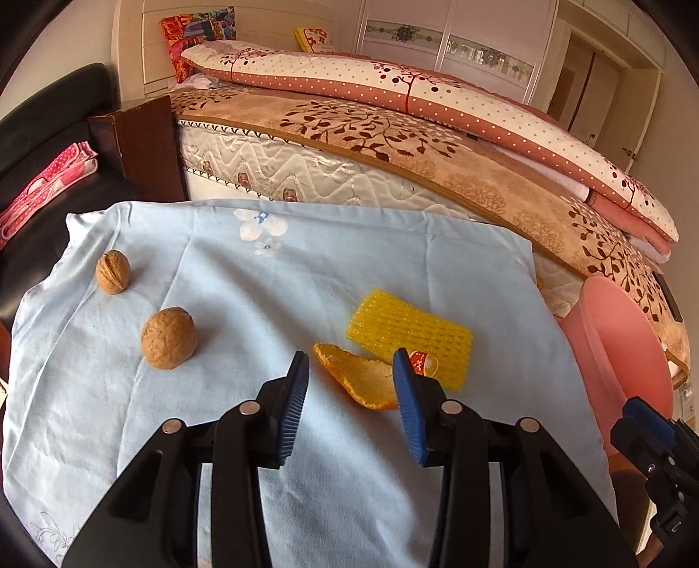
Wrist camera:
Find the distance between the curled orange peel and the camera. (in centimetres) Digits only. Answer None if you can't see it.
14.5
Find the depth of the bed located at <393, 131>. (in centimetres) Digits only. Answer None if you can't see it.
45.1
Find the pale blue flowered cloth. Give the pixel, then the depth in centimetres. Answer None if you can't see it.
<306, 280>, 19.8 cm
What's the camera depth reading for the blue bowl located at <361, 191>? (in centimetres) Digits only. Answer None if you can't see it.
None
